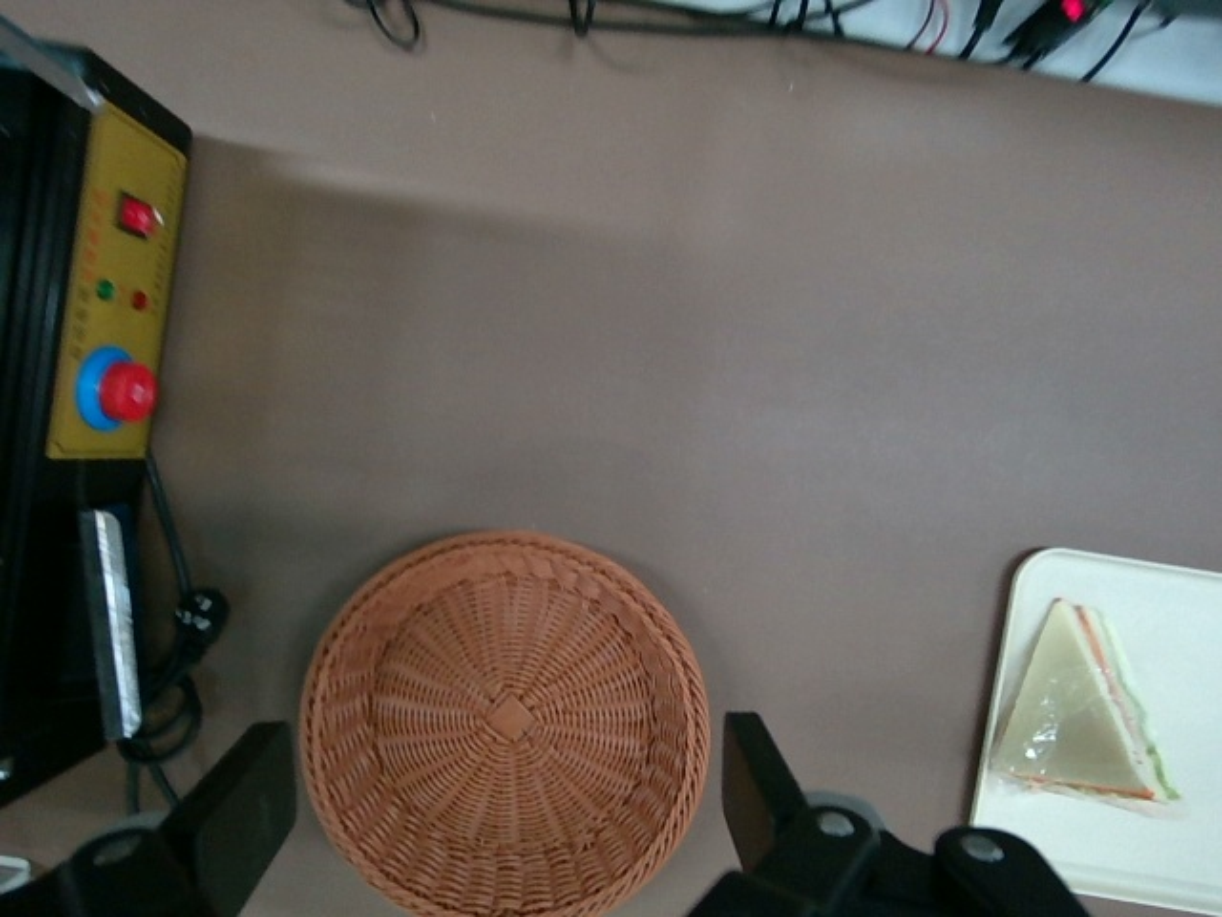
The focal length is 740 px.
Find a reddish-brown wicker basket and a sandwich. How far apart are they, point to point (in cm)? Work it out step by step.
Reddish-brown wicker basket: pixel (506, 717), depth ~ 56.5 cm
Sandwich: pixel (1074, 709), depth ~ 53.5 cm
Offset in the image plane ~ 41.7 cm
Depth offset = 56.5 - 53.5 = 3.0 cm
Total distance = sqrt(offset in the image plane**2 + depth offset**2) = sqrt(41.7**2 + 3.0**2) = 41.8 cm
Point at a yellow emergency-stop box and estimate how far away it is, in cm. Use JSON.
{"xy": [115, 287], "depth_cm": 50.2}
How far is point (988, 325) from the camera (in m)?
0.57
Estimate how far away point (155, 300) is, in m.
0.55
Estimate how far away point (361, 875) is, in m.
0.53
